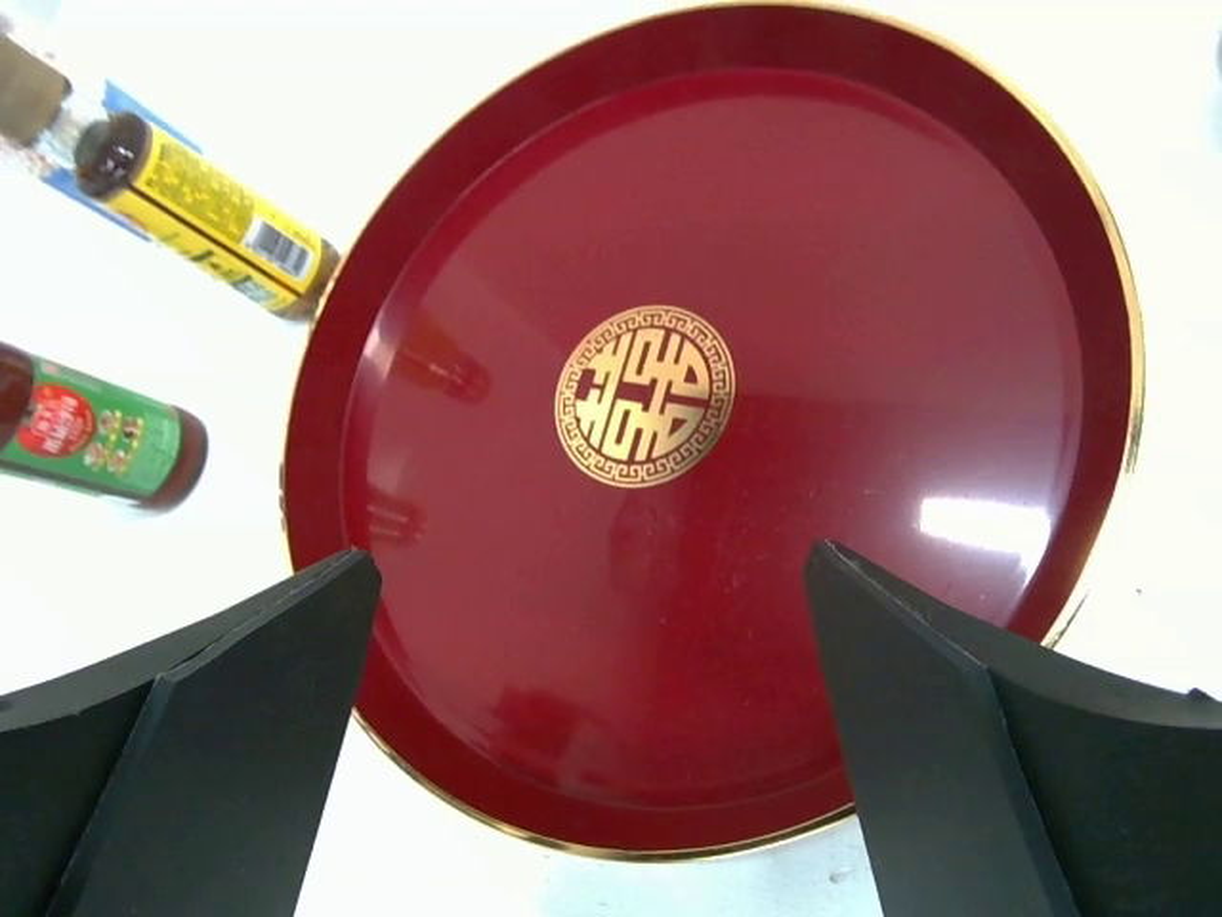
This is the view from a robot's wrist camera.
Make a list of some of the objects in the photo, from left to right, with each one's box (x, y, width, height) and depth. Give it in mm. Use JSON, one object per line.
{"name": "clear bottle", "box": [0, 34, 340, 285], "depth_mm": 274}
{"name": "red round tray", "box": [284, 6, 858, 852], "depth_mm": 280}

